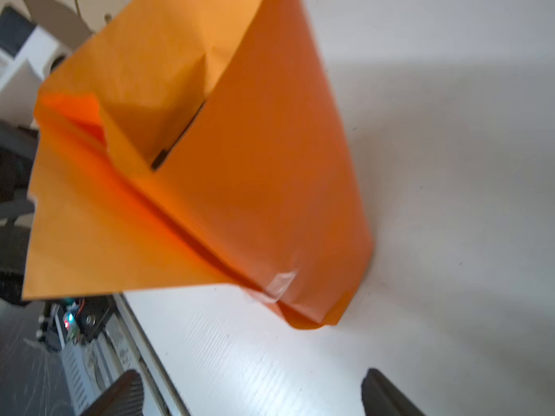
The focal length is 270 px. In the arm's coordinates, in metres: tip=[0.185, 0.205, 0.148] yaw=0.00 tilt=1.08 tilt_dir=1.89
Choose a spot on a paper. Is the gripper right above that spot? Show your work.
Paper: pixel (252, 186)
Where the gripper would land: (342, 390)
Gap right in the picture ≈ 0.016 m, ignoring height (the point only appears left of the landing spot because of the viewpoint)
Gap up in the picture ≈ 0.060 m
Picture right, in the arm's axes = (cos(yaw), sin(yaw)) = (cos(0.00), sin(0.00)) = (1.000, 0.000)
Picture up, in the arm's axes = (-sin(yaw), cos(yaw)) = (0.000, 1.000)
Move = gap right × picture right + gap up × picture up = 0.016 × (1.000, 0.000) + 0.060 × (0.000, 1.000) = (0.016, 0.060) m
Target = tip + move = (0.185, 0.205) + (0.016, 0.060) = (0.201, 0.265) m
Distance to move = √(0.016² + 0.060²) = 0.062 m
Lined up (within 0.02 m)? 0.062 ≥ 0.02, so no
